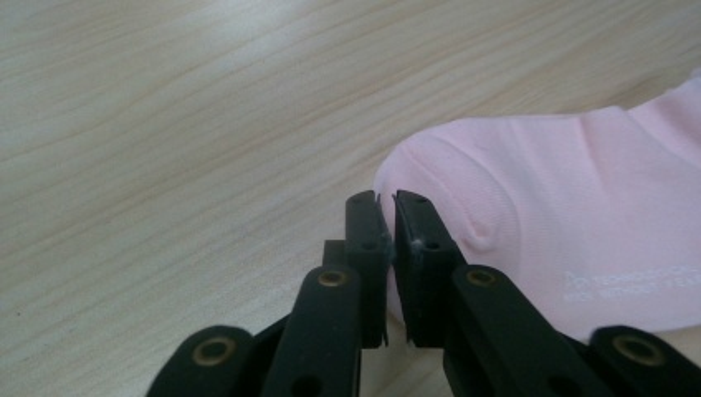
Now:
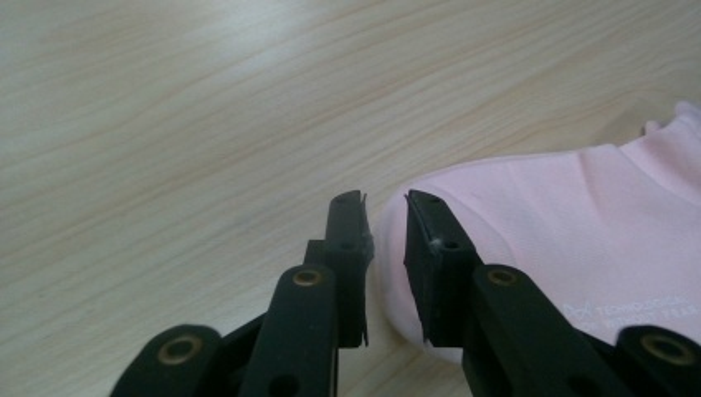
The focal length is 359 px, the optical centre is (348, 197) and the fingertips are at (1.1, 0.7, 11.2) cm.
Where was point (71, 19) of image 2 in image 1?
[47, 5]
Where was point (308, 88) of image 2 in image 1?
[306, 78]
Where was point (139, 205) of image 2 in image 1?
[124, 212]
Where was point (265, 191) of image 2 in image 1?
[262, 193]
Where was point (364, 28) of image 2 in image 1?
[366, 12]
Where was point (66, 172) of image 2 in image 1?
[44, 176]
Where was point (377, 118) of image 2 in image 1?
[383, 110]
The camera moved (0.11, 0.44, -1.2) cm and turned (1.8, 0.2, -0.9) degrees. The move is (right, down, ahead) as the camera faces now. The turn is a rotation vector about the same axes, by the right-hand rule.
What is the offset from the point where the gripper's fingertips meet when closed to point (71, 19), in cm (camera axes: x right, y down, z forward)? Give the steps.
In image 1: (47, 5)
Lens distortion: small
Without the rotation = (47, 5) rotated by (-1.8, -0.2, 0.9) degrees = (53, 14)
Disparity in x = 53 - 71 = -18 px
Pixels from centre = 53 - 348 = -295 px
Depth = (focal length * move right - pixels from centre * move ahead) / disparity = (359 * 0.11 - (-295) * (-1.2)) / (-18) = (39.49 - 354) / (-18) = -314.51 / (-18) = 17.5 cm
Right of the camera ~ -13.7 cm
Down from the camera ~ -8.9 cm
Offset = (right, down, depth) - fingertips = (-13.7, -8.9, 17.5) - (1.1, 0.7, 11.2) = (-14.8, -9.6, 6.3) cm
Would closing now pinch that exact spot? no
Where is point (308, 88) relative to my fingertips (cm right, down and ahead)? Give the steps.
In image 1: (306, 78)
Lens distortion: small
Without the rotation = (306, 78) rotated by (-1.8, -0.2, 0.9) degrees = (307, 90)
Disparity in y = 90 - 88 = 2 px, too small to triangulate
Estimated depth ~ 16.3 cm
Right of the camera = (x - centre x) * depth / focal length = (308 - 348) * 16.3 / 359 = -1.8 cm
Down from the camera = (y - centre y) * depth / focal length = (88 - 197) * 16.3 / 359 = -4.9 cm
Offset = (right, down, depth) - fingertips = (-1.8, -4.9, 16.3) - (1.1, 0.7, 11.2) = (-2.9, -5.6, 5.1) cm
Would closing now pinch that exact spot? no
